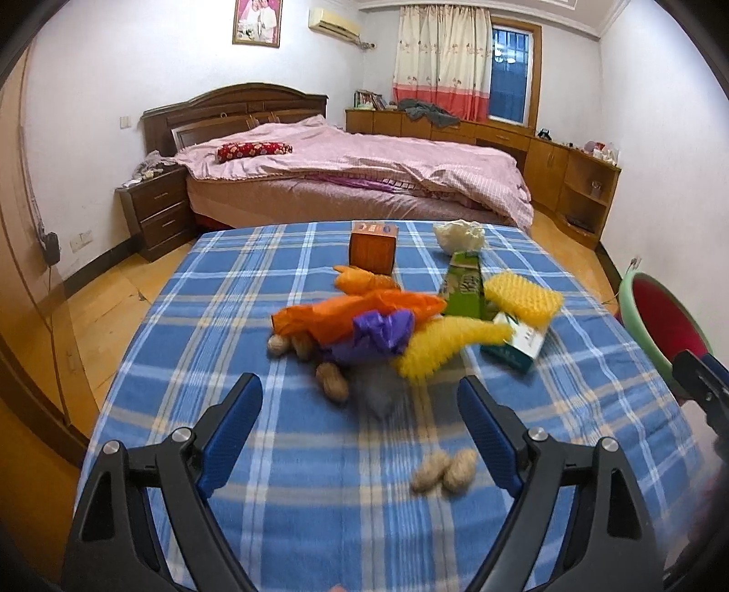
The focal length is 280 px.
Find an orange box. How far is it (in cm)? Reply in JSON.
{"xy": [372, 248], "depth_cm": 29.1}
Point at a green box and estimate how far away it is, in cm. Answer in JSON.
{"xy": [464, 284], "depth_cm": 24.2}
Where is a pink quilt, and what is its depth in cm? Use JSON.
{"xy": [356, 159], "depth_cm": 102.4}
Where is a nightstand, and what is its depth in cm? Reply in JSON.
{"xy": [154, 210], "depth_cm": 128.1}
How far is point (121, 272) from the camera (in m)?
1.32
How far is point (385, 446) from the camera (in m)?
0.16
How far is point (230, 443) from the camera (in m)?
0.08
